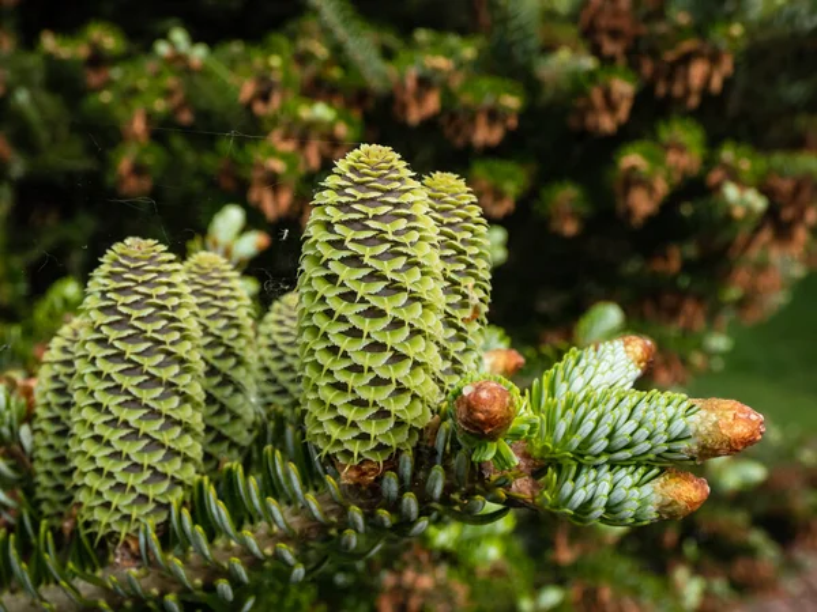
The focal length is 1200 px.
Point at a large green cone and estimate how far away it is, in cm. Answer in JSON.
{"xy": [369, 309], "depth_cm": 22.2}
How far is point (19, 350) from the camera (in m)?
0.332
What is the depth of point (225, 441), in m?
0.259
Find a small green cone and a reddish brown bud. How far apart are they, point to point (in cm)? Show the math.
Small green cone: pixel (135, 391), depth ≈ 23.5 cm
Reddish brown bud: pixel (725, 427), depth ≈ 20.9 cm
Gap across the image ≈ 10.9 cm
Depth gap = 23.5 - 20.9 = 2.6 cm
Distance = √(gap across the image² + depth gap²) = √(10.9² + 2.6²) = 11.2 cm
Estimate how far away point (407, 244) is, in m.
0.222
